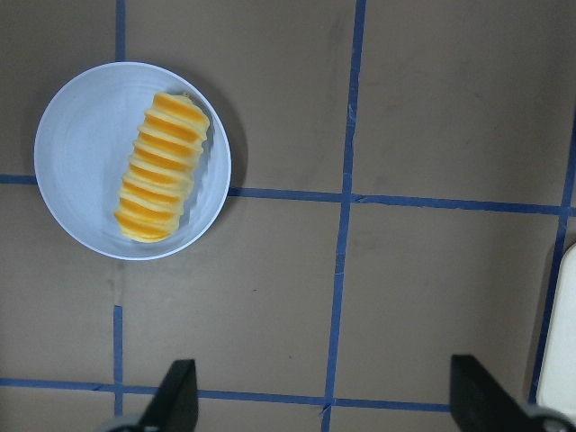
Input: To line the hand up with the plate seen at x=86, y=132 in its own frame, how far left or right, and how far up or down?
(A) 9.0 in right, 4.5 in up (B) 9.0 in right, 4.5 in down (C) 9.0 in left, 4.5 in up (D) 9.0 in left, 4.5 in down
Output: C
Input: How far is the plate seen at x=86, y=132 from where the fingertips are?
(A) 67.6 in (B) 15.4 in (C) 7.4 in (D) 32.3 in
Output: B
